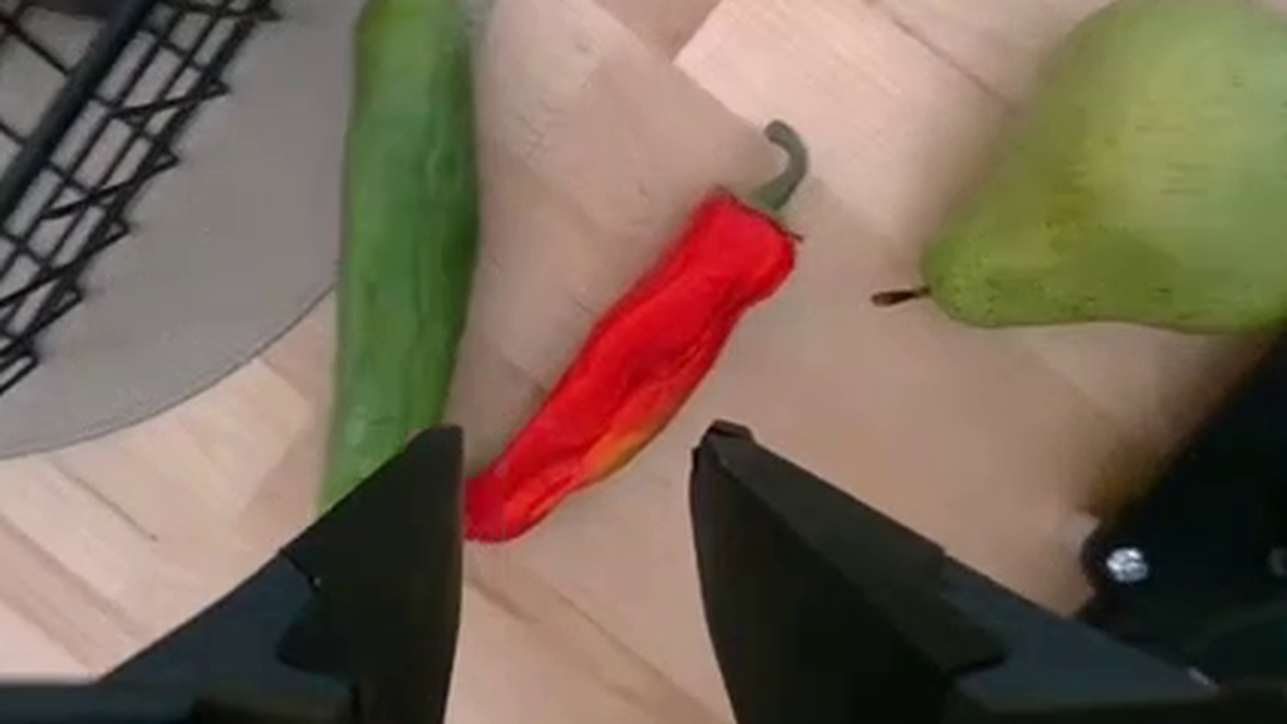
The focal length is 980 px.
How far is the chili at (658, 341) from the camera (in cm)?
26.8
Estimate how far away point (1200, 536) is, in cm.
24.7
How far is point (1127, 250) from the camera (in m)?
0.216
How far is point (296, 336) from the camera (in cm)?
29.9
